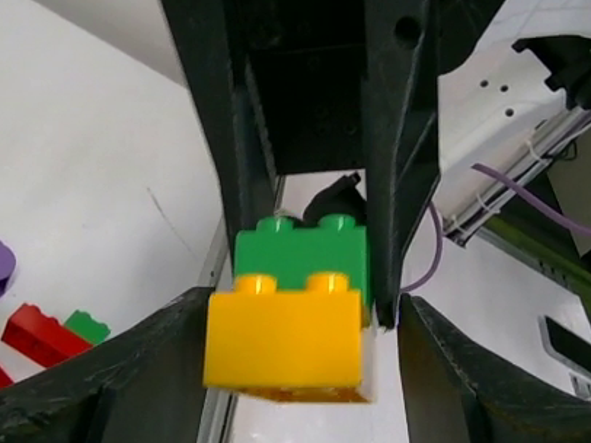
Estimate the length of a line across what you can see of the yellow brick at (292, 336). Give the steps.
True size: about 3.2 cm
Endpoints: (207, 336), (360, 336)
Size in pixels = 360 - 207 = 153 px
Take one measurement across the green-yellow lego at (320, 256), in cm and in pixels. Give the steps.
True size: about 3.2 cm
Endpoints: (250, 230), (368, 274)
Size in pixels = sqrt((368 - 250)^2 + (274 - 230)^2) = 126 px
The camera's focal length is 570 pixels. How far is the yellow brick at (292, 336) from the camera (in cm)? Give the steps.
Depth = focal length * true size / size in pixels = 570 * 3.2 / 153 = 11.9 cm
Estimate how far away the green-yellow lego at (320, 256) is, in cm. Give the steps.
Depth = focal length * true size / size in pixels = 570 * 3.2 / 126 = 14.5 cm
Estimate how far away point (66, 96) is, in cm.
62.8
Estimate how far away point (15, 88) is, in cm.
59.3
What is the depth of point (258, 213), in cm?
17.3
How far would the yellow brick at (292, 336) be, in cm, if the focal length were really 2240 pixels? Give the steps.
Depth = focal length * true size / size in pixels = 2240 * 3.2 / 153 = 46.8 cm
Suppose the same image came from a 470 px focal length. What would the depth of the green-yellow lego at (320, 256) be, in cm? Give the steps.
Depth = focal length * true size / size in pixels = 470 * 3.2 / 126 = 11.9 cm
